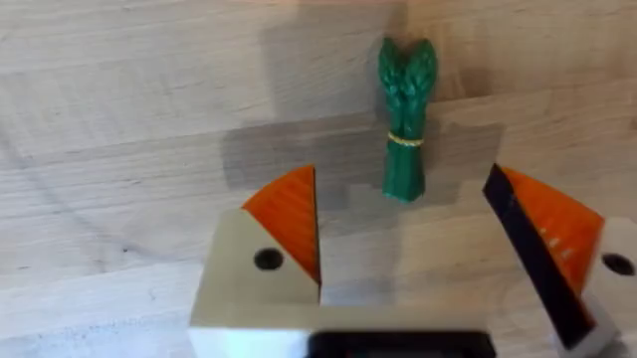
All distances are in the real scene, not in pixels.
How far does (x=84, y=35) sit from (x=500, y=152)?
26.4 centimetres

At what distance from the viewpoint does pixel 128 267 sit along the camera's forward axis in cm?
25.0

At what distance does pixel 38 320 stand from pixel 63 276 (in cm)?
4.3

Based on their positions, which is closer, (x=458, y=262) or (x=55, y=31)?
(x=55, y=31)

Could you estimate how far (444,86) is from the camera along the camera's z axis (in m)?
0.227

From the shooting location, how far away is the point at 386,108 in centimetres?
22.9

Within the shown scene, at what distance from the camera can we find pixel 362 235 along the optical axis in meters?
0.262

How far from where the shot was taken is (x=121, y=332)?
26.9 cm

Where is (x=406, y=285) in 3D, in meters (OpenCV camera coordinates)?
(0.071, 0.081, 0.284)

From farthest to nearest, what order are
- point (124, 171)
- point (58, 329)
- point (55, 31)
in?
point (58, 329), point (124, 171), point (55, 31)

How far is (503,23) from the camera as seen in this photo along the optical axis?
0.217 m

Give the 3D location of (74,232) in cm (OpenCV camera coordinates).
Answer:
(-15.8, 3.2, 23.7)

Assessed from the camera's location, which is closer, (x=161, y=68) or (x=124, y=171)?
(x=161, y=68)

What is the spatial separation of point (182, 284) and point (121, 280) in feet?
0.134

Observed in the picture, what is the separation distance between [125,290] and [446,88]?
0.258 metres

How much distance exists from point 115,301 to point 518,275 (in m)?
0.309

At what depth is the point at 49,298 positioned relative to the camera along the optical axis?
0.253 meters

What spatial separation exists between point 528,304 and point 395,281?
12.3cm

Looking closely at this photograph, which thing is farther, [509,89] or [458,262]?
[458,262]

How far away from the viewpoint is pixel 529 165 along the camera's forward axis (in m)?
0.257

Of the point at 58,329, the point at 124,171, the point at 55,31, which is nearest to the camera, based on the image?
the point at 55,31

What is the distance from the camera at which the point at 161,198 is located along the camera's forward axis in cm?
23.5

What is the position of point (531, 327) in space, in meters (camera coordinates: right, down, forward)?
(0.189, 0.127, 0.316)
